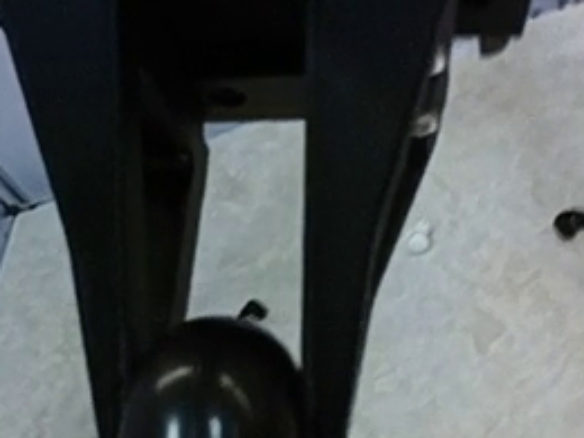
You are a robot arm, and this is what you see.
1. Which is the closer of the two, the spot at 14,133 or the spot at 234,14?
the spot at 234,14
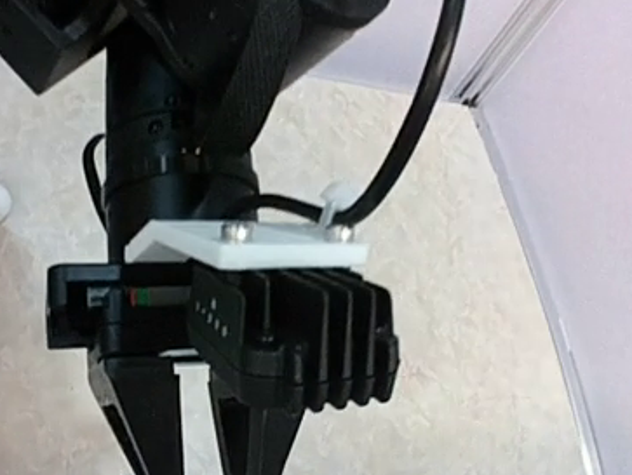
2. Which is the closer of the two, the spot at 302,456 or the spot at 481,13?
the spot at 302,456
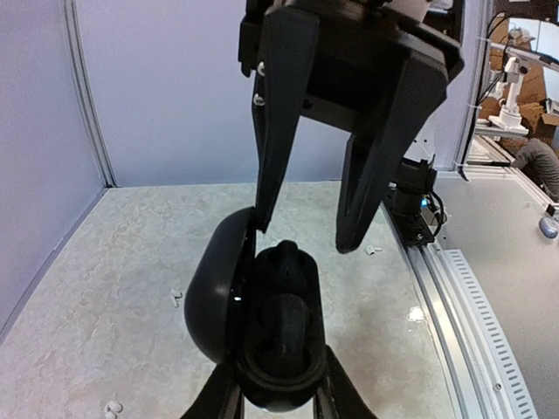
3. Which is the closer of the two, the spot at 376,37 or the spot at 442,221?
the spot at 376,37
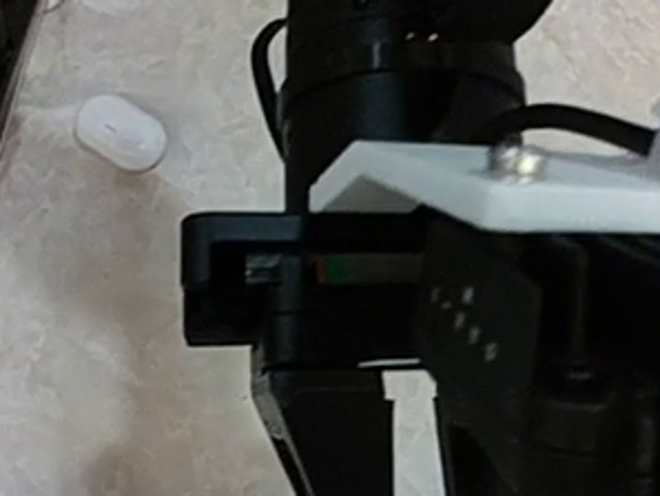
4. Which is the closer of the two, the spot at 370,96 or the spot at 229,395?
the spot at 370,96
